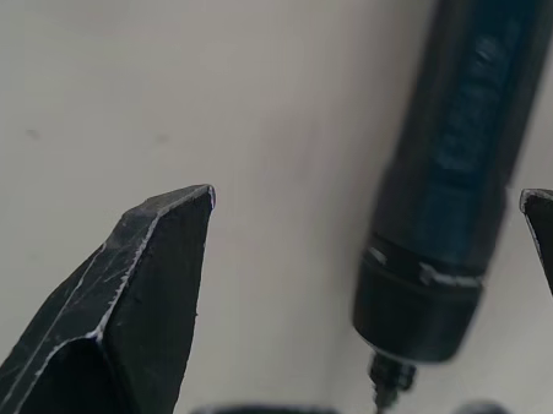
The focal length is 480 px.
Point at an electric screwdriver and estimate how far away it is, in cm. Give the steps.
Position in the image: (480, 118)
Edge pixels: (414, 90), (528, 124)
Span in the image = √((528 − 414)² + (124 − 90)²) = 119 px
Real span ≈ 3.3 cm
Depth = focal length × real span ÷ span in the image = 480 × 3.3 ÷ 119 = 13.3 cm
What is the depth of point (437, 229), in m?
0.128
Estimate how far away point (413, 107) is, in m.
0.130
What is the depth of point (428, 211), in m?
0.127
